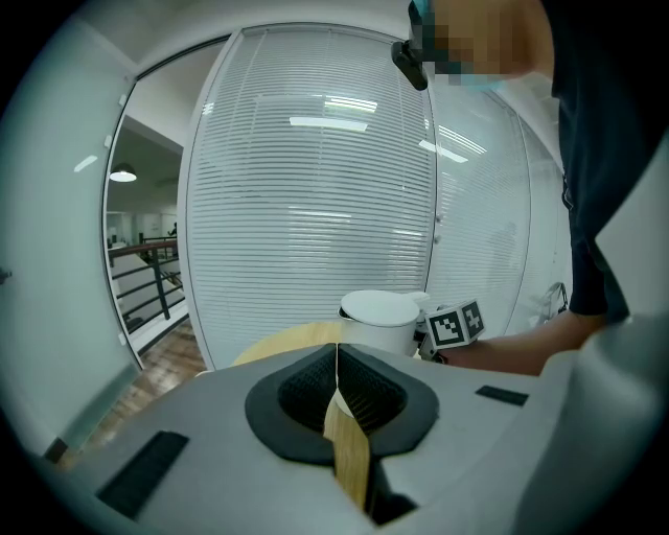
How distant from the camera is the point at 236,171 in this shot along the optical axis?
1.695ft

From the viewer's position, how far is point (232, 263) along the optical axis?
0.588 m

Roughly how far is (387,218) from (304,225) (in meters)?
0.343

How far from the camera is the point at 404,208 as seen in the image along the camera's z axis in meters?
0.632

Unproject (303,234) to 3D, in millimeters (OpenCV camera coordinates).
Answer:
(-133, -125, 606)

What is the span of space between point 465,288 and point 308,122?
45.46 inches

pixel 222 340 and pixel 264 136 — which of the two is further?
pixel 222 340

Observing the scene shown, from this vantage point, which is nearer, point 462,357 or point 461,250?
point 462,357

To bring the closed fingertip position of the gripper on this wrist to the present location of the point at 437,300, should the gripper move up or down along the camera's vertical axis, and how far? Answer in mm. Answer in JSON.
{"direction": "down", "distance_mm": 129}

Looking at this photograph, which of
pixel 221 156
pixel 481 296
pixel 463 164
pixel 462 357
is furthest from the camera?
pixel 481 296

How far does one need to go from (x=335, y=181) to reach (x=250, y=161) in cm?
35.6

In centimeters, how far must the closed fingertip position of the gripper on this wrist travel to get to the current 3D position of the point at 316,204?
57.1

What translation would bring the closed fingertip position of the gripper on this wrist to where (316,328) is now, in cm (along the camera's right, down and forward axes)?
(-10.1, 22.2, 55.0)

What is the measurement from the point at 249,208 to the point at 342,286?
502 millimetres

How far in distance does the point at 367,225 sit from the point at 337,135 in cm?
40.2

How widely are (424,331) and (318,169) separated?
63.5cm

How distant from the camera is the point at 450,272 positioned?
0.719 meters

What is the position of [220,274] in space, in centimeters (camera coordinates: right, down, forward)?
(-50.6, 3.5, 58.7)

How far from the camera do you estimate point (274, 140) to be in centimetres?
51.1

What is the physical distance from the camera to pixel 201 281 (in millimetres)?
579

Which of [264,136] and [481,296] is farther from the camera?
[481,296]

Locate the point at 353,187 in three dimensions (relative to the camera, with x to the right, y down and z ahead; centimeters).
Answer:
(6.6, -31.7, 59.3)

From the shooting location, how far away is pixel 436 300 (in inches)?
29.23

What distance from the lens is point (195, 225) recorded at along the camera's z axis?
52.9 centimetres

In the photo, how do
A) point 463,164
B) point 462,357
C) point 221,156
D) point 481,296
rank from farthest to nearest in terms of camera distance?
point 481,296 > point 463,164 > point 221,156 > point 462,357

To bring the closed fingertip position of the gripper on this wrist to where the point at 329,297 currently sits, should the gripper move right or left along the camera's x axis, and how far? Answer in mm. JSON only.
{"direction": "left", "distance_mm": 41}

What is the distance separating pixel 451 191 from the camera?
2.073ft
